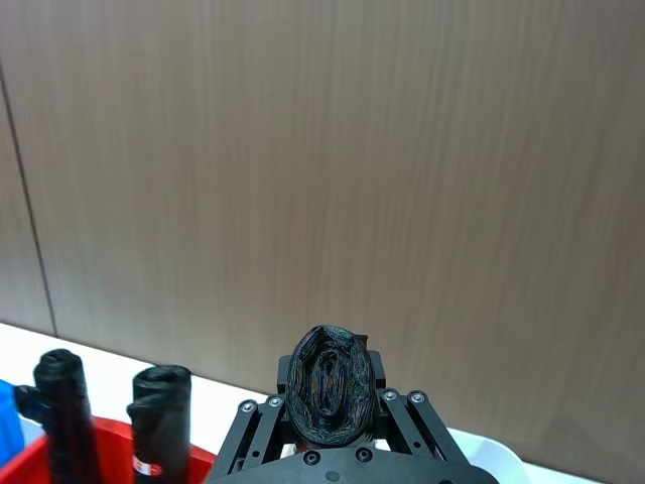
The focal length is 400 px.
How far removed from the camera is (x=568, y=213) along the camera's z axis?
361 millimetres

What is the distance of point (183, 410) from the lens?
0.32 meters

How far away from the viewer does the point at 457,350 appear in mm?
439

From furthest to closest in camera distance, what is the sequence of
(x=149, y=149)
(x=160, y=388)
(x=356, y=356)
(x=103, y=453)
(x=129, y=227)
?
(x=129, y=227) → (x=149, y=149) → (x=103, y=453) → (x=160, y=388) → (x=356, y=356)

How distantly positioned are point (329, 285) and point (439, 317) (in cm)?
12.7

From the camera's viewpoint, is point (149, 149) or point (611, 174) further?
point (149, 149)

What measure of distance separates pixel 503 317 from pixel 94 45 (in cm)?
54.0

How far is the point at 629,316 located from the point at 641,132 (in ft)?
0.56

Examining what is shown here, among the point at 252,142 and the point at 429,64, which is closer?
the point at 429,64

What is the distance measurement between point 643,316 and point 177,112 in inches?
20.34

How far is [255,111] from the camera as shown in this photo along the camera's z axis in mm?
417

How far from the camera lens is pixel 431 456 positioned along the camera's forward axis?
121 mm

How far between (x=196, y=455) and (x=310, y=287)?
205 mm

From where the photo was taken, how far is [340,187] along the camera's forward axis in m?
0.42

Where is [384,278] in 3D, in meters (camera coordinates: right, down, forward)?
(0.070, 0.040, 0.437)

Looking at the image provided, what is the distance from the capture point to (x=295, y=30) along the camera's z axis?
1.245ft

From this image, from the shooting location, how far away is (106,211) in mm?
518

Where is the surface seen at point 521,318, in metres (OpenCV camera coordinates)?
(0.207, 0.078, 0.406)

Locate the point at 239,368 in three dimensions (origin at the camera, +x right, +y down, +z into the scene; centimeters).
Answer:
(-11.1, 17.2, 54.2)

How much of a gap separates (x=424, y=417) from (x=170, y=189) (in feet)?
1.40

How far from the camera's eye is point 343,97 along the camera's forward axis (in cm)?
38.7

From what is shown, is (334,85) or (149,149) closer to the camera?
(334,85)

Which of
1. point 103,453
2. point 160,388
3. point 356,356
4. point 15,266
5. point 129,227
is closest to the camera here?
point 356,356
